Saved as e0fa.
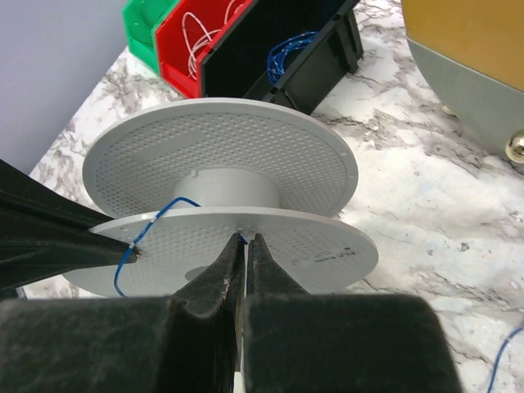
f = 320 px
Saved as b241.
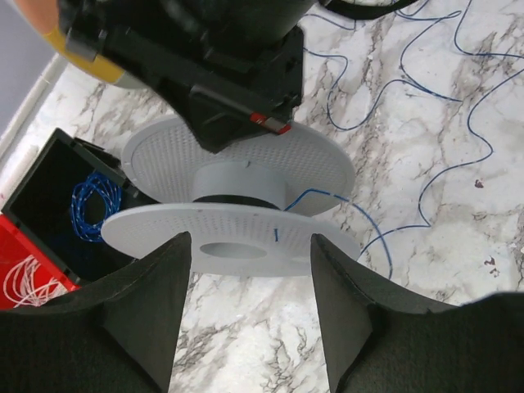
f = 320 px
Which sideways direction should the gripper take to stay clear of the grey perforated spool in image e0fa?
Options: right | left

right

